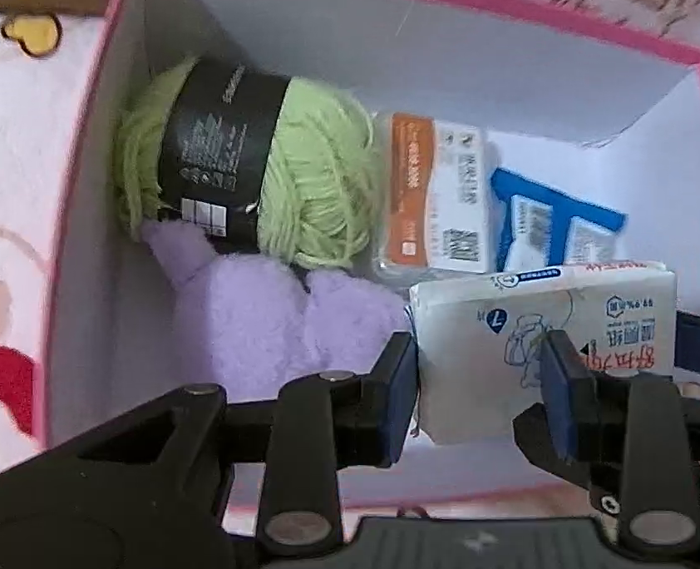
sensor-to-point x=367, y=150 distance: 25.0 cm
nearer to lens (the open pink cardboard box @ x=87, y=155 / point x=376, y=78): The open pink cardboard box @ x=87, y=155
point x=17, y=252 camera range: 26.4 cm
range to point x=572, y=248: 30.6 cm
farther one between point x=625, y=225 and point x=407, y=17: Point x=625, y=225
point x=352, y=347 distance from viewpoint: 25.6 cm
